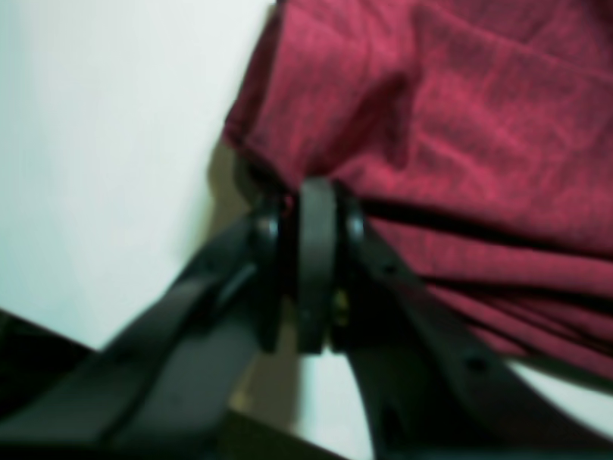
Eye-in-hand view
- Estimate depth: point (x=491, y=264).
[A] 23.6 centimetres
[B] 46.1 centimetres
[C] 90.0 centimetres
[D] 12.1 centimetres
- [D] 12.1 centimetres
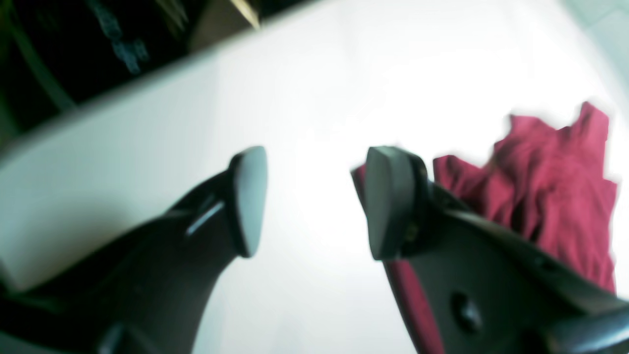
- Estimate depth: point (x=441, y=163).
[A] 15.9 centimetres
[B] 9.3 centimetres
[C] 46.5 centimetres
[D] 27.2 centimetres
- [D] 27.2 centimetres
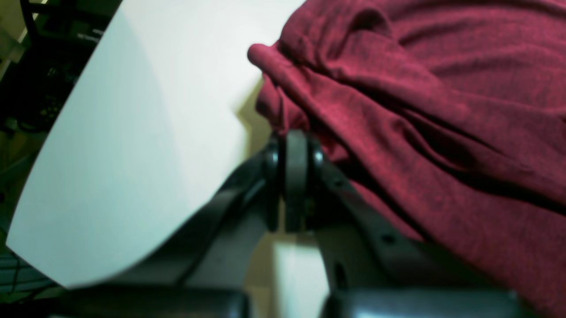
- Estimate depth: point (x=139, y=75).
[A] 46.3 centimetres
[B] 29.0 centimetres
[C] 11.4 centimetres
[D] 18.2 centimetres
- [D] 18.2 centimetres
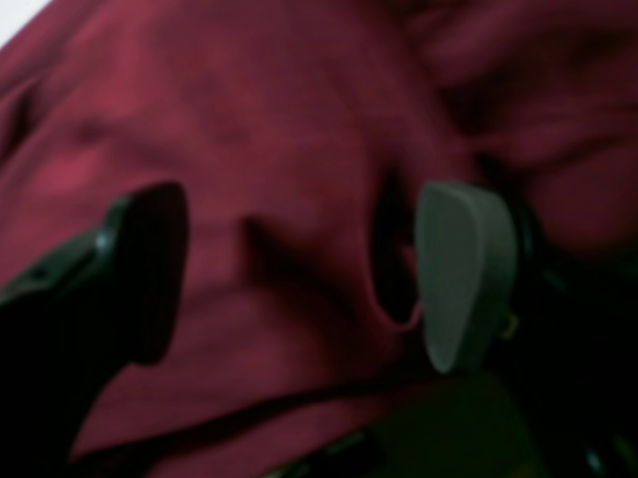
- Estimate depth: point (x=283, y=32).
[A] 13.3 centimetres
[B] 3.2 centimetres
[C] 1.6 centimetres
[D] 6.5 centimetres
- [A] 13.3 centimetres
